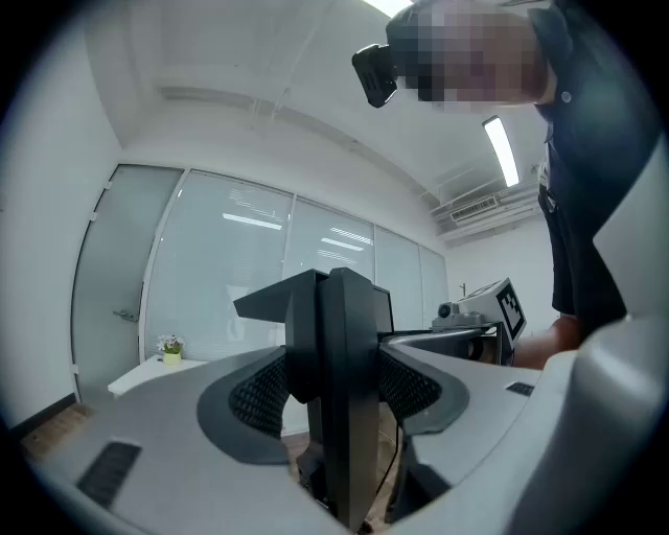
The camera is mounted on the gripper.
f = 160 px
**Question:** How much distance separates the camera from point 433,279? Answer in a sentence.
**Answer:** In this image, the depth of point 433,279 is roughly 250.5 centimeters.

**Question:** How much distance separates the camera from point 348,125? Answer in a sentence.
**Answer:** In this image, the depth of point 348,125 is roughly 156.1 centimeters.

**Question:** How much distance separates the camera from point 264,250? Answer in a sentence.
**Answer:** In this image, the depth of point 264,250 is roughly 130.3 centimeters.

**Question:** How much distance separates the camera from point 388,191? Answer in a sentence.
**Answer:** In this image, the depth of point 388,191 is roughly 229.2 centimeters.

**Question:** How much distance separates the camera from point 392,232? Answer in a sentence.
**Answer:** In this image, the depth of point 392,232 is roughly 214.3 centimeters.

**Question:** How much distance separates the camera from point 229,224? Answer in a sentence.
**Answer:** In this image, the depth of point 229,224 is roughly 118.0 centimeters.

